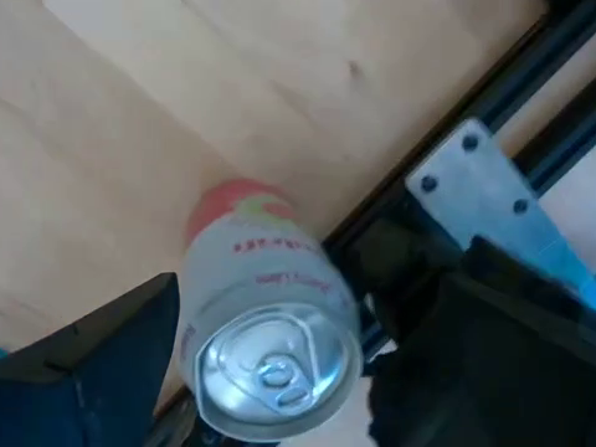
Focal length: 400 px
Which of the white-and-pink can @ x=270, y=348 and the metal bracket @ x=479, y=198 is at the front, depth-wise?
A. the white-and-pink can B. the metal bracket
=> A.
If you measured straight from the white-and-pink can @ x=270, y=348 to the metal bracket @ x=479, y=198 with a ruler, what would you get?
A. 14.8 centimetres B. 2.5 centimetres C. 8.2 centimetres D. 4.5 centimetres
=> A.
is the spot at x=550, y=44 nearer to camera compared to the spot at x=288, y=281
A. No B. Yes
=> A.
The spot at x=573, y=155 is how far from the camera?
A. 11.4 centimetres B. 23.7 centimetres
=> B.
